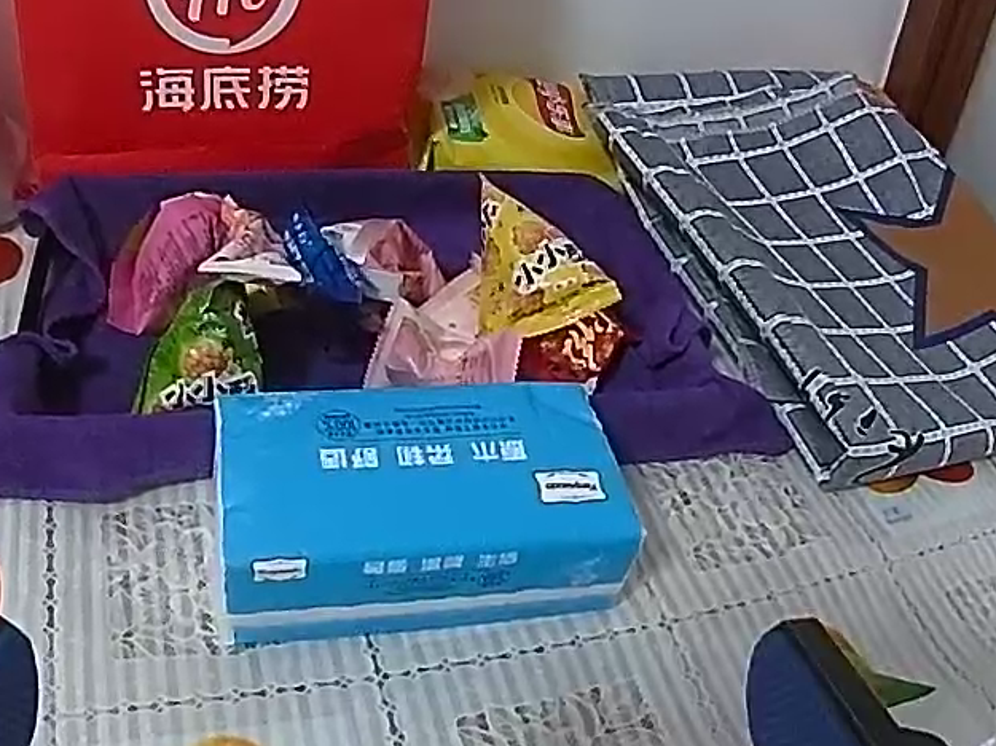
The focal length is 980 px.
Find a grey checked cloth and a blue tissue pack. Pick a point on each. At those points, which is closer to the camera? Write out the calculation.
Grey checked cloth: pixel (749, 171), depth ≈ 62.6 cm
Blue tissue pack: pixel (467, 502), depth ≈ 35.5 cm
Compare the depths: 35.5 < 62.6
Closer: blue tissue pack
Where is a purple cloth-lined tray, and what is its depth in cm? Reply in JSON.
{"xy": [51, 400], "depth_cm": 43.5}
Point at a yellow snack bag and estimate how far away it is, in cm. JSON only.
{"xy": [493, 120], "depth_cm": 62.2}
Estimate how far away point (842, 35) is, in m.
0.727
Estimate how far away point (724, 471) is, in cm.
45.9
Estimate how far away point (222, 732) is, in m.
0.335
